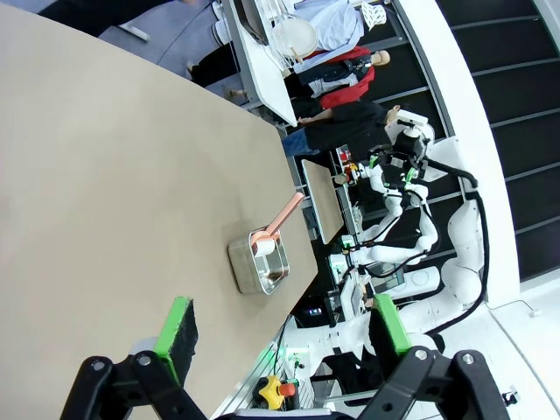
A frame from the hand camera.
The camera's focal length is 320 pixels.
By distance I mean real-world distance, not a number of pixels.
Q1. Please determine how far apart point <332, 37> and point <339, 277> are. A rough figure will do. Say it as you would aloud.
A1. One thousand seven hundred twelve millimetres

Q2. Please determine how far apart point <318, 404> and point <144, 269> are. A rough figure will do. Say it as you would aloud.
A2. One thousand one hundred fifty-seven millimetres

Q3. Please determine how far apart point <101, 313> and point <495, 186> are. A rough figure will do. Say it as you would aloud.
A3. Four thousand four hundred fifty millimetres

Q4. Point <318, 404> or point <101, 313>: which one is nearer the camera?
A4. Point <101, 313>

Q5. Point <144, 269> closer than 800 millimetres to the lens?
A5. Yes

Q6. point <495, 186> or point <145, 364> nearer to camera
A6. Point <145, 364>

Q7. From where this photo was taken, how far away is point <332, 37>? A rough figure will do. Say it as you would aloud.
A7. Two thousand thirty-five millimetres

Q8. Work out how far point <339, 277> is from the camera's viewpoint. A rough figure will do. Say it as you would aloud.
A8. Two thousand eighty-seven millimetres

